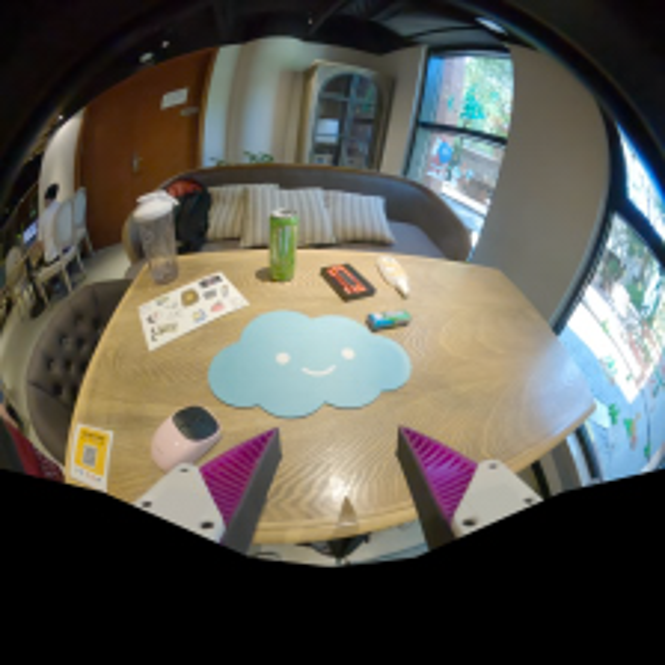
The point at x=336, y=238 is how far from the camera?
About 121.7 cm.
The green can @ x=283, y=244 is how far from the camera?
About 49.2 cm.
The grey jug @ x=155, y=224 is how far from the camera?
About 40.2 cm.
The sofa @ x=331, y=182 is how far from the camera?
About 137.8 cm.
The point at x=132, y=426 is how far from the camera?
About 26.7 cm.
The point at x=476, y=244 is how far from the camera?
About 134.1 cm.
